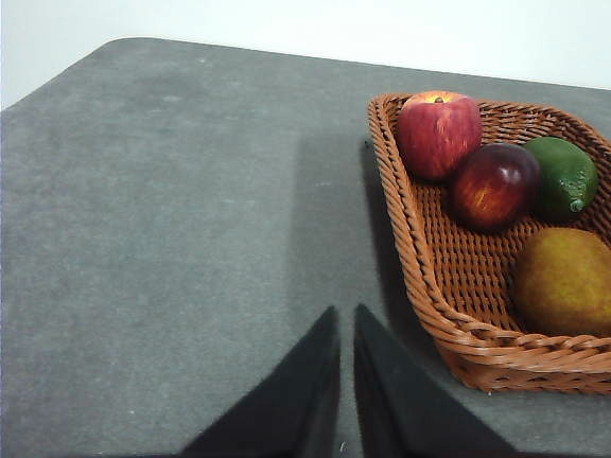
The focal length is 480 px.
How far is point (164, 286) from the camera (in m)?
0.28
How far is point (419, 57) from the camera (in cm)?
71.6
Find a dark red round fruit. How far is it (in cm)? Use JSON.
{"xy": [493, 182], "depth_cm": 32.6}
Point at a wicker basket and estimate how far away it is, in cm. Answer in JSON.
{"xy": [458, 267], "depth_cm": 31.9}
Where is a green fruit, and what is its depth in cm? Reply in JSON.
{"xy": [569, 179], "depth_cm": 35.2}
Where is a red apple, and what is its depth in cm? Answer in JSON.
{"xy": [439, 121], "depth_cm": 37.1}
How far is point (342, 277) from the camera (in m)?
0.31
